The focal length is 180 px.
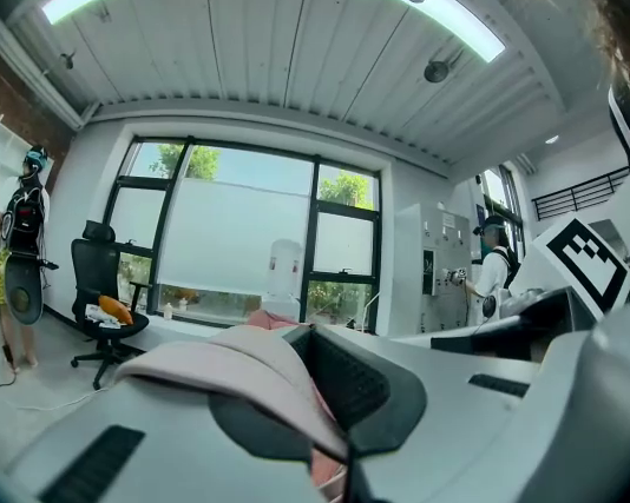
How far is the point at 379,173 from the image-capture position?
243.8 cm

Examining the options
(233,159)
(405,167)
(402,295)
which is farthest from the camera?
(405,167)

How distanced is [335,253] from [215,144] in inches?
83.72

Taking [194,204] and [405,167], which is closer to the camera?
[194,204]

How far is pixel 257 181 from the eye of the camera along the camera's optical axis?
6.789 ft

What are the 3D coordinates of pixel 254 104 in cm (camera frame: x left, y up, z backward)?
(70.9, 172.9, -165.2)

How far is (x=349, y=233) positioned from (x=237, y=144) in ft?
6.203

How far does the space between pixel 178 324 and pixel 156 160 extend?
210.0 cm

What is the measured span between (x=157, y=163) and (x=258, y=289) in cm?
215.6

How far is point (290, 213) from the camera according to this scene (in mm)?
2145

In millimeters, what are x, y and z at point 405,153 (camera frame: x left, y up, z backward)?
(-1281, 1358, -2166)

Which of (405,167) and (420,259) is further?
(405,167)

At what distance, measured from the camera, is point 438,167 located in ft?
7.762

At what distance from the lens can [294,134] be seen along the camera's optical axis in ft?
6.135

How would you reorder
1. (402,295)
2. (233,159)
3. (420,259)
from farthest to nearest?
1. (233,159)
2. (402,295)
3. (420,259)

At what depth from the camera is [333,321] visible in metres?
2.165

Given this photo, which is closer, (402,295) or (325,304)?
(402,295)

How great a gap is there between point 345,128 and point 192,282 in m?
2.585

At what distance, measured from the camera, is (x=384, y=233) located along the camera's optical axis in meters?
2.267

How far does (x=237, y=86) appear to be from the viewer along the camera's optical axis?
141.0 cm

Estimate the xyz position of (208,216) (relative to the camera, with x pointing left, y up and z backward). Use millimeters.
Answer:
(1253, 404, -1886)

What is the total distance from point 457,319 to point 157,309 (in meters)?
3.409

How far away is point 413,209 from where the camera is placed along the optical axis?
176.2 cm
